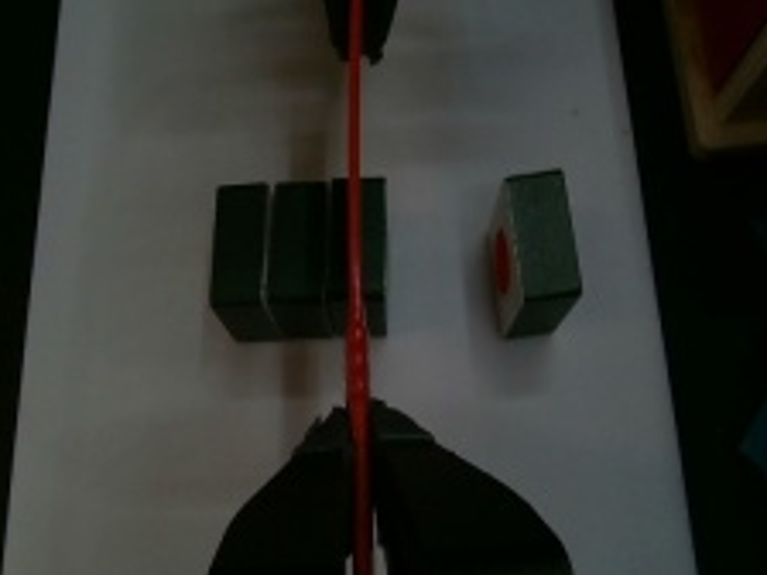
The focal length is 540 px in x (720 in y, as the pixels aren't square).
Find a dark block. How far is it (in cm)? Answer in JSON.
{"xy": [241, 210], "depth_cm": 19.0}
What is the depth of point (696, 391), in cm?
19.2
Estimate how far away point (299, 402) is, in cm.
20.7
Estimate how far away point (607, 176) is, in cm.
21.3
